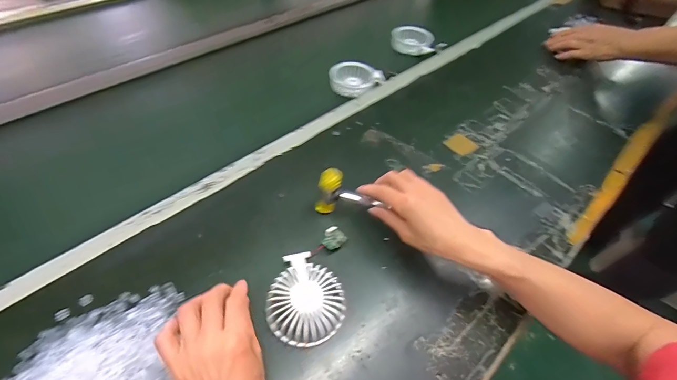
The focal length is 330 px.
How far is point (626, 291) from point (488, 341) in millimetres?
1126

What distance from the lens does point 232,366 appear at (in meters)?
0.270

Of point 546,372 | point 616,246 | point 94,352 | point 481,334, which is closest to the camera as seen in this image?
point 94,352

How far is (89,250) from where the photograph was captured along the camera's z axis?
416 mm

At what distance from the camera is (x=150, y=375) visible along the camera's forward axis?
310 mm

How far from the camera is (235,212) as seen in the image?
0.459m

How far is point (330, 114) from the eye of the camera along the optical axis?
23.98 inches

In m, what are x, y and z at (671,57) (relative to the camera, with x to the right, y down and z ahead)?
(0.698, -0.278, 0.692)

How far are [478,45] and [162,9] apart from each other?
1.095 meters

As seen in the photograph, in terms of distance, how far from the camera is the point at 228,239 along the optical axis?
0.437 meters

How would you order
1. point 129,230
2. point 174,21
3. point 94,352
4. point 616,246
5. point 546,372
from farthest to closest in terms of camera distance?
point 174,21, point 616,246, point 546,372, point 129,230, point 94,352

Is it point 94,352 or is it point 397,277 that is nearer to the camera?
point 94,352

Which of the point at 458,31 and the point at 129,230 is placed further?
the point at 458,31

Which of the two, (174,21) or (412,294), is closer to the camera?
(412,294)

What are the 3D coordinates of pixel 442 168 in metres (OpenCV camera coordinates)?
(0.167, -0.035, 0.528)

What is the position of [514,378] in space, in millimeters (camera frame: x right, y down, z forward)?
(519, 557, 976)

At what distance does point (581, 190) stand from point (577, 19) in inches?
30.16

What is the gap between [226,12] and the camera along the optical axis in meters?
1.251

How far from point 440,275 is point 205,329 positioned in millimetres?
285

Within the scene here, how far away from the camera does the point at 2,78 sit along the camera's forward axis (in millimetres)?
1017

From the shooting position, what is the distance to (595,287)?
0.353 m

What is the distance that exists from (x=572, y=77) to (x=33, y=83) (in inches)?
62.42

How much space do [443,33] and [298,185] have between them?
94.5cm
